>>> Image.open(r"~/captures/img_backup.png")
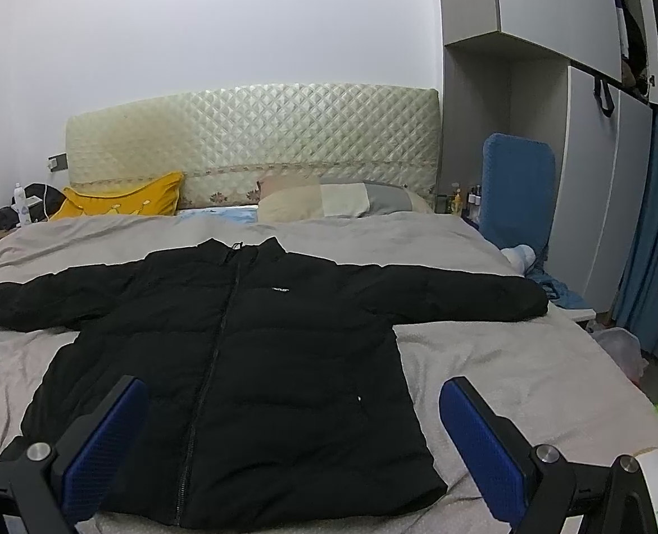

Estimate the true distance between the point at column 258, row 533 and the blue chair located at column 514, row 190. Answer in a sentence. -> The actual distance between the point at column 258, row 533 and the blue chair located at column 514, row 190 is close to 124.2cm.
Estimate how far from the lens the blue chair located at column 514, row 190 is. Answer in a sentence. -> The camera is separated from the blue chair located at column 514, row 190 by 109.7cm.
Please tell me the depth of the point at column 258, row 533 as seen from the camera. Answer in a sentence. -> From the viewpoint of this photo, the point at column 258, row 533 is 24.4cm away.
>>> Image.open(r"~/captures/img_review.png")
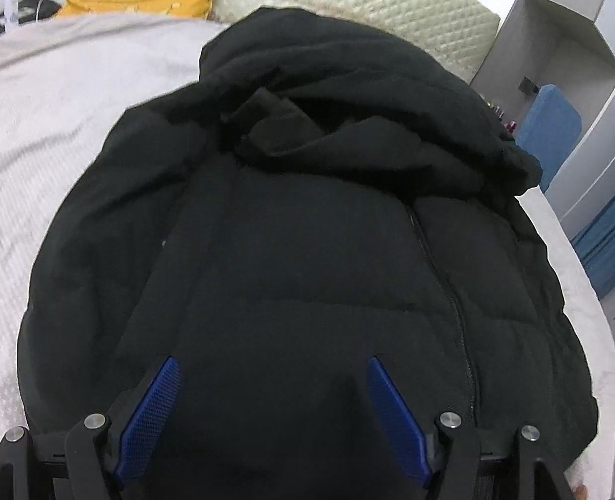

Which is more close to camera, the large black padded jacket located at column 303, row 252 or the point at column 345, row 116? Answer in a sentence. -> Looking at the large black padded jacket located at column 303, row 252 and the point at column 345, row 116, the camera sits closer to the large black padded jacket located at column 303, row 252.
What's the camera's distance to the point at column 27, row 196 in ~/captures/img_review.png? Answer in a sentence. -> The camera's distance to the point at column 27, row 196 in ~/captures/img_review.png comes out to 20.1cm.
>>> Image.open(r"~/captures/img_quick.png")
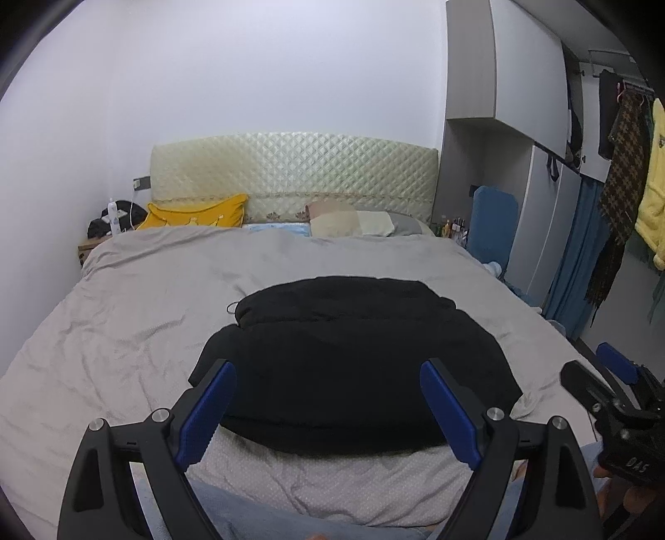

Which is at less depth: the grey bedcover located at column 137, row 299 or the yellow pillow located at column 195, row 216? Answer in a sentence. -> Looking at the grey bedcover located at column 137, row 299 and the yellow pillow located at column 195, row 216, the camera sits closer to the grey bedcover.
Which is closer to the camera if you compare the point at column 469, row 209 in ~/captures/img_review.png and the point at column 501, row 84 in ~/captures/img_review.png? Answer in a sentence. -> Of the point at column 469, row 209 in ~/captures/img_review.png and the point at column 501, row 84 in ~/captures/img_review.png, the camera is closer to the point at column 469, row 209 in ~/captures/img_review.png.
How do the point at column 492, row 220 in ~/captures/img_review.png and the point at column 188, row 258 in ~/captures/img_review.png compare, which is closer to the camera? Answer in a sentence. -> Between the point at column 492, row 220 in ~/captures/img_review.png and the point at column 188, row 258 in ~/captures/img_review.png, the lens is nearest to the point at column 188, row 258 in ~/captures/img_review.png.
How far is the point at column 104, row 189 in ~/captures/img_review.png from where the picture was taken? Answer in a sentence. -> Seen from the camera, the point at column 104, row 189 in ~/captures/img_review.png lies at a depth of 14.4cm.
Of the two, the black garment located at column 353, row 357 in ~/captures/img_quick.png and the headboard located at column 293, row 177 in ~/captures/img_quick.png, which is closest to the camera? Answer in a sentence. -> Between the black garment located at column 353, row 357 in ~/captures/img_quick.png and the headboard located at column 293, row 177 in ~/captures/img_quick.png, the one closer to the camera is the black garment.
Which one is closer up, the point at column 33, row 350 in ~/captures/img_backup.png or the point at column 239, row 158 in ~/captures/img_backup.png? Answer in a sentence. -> In the comparison between the point at column 33, row 350 in ~/captures/img_backup.png and the point at column 239, row 158 in ~/captures/img_backup.png, the closer to the camera is the point at column 33, row 350 in ~/captures/img_backup.png.
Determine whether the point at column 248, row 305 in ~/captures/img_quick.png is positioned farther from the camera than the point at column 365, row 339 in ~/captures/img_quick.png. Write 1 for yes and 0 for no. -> 1
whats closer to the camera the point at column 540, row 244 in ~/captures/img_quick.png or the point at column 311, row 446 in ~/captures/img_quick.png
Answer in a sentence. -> Looking at the point at column 540, row 244 in ~/captures/img_quick.png and the point at column 311, row 446 in ~/captures/img_quick.png, what sits nearer the lens is the point at column 311, row 446 in ~/captures/img_quick.png.
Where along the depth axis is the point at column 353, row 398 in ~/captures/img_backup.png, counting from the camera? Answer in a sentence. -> From the lens, the point at column 353, row 398 in ~/captures/img_backup.png is about 41.2cm away.
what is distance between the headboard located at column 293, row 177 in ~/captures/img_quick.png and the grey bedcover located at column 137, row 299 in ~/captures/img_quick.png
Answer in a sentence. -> The 3D distance between the headboard located at column 293, row 177 in ~/captures/img_quick.png and the grey bedcover located at column 137, row 299 in ~/captures/img_quick.png comes to 100.0cm.
